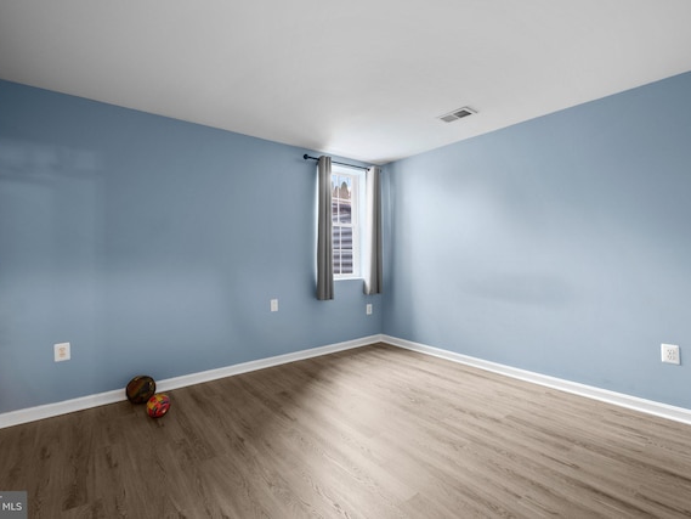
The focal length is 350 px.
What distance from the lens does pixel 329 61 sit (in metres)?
2.32

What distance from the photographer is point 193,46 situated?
2.13 m

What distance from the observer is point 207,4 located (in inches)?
70.2

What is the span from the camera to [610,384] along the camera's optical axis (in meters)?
2.93

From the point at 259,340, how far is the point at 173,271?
1.15 metres

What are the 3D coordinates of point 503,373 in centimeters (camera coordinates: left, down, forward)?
(-159, 115, 359)

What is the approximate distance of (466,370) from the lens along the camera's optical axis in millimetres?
3714

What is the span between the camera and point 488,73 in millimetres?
2510

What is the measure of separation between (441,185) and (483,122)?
887mm

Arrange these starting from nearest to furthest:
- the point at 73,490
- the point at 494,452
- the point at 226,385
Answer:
1. the point at 73,490
2. the point at 494,452
3. the point at 226,385

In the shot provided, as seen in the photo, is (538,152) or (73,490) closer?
(73,490)

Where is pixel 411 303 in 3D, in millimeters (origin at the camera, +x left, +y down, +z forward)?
(-830, 560, 4508)

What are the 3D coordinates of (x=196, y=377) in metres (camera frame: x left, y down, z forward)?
(1.42, 1.11, 3.23)

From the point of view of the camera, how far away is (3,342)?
2.36m

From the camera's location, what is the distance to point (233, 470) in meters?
1.92

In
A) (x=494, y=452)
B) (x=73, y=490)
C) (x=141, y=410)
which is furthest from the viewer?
(x=141, y=410)

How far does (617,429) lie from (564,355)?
791 mm

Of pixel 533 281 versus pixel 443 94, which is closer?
pixel 443 94

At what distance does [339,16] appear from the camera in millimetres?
1901

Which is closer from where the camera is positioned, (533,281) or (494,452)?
(494,452)

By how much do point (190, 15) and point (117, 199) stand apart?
5.49 feet

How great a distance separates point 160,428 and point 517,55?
136 inches

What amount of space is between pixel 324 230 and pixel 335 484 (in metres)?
2.74
